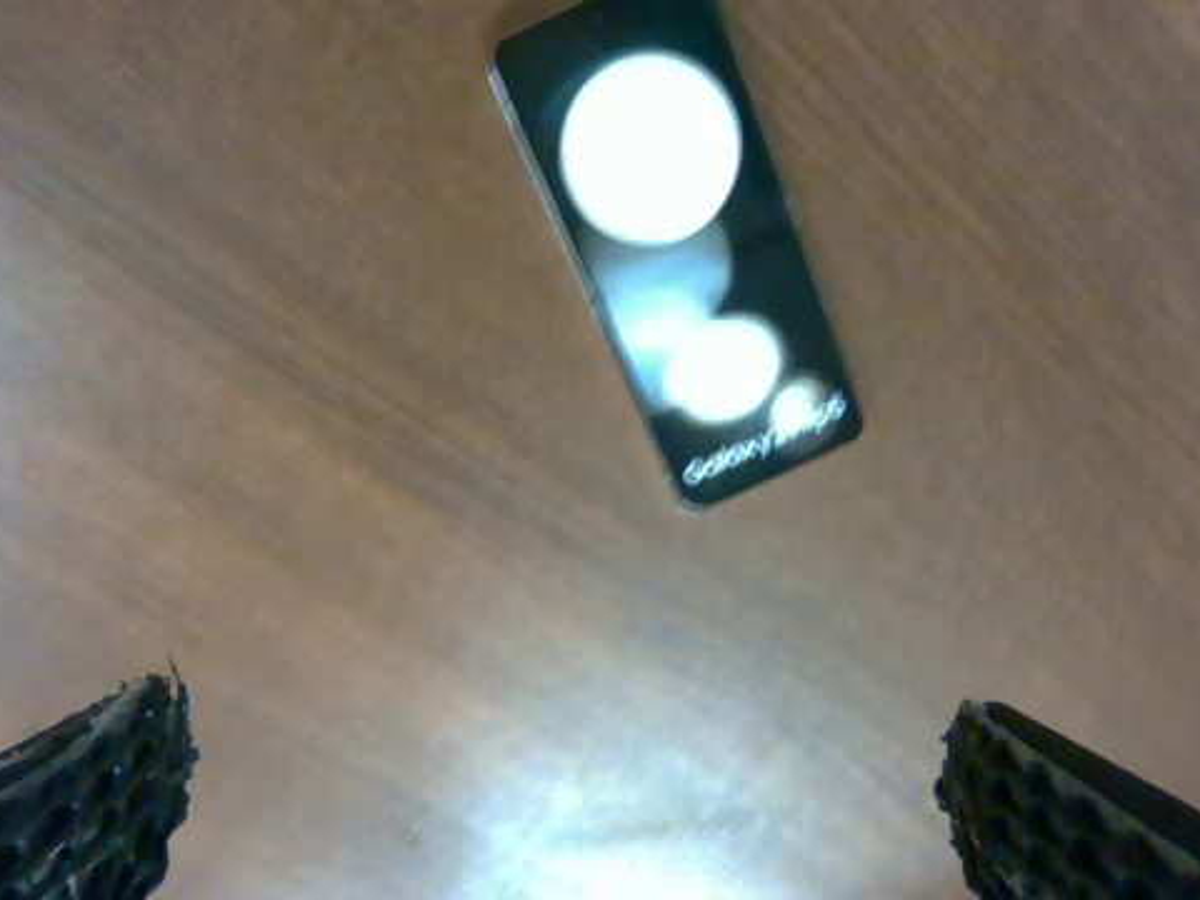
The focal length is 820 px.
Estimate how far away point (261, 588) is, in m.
0.284
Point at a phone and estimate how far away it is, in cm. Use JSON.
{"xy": [618, 78], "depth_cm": 24.6}
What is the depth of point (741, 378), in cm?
27.4
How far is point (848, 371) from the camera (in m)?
0.280
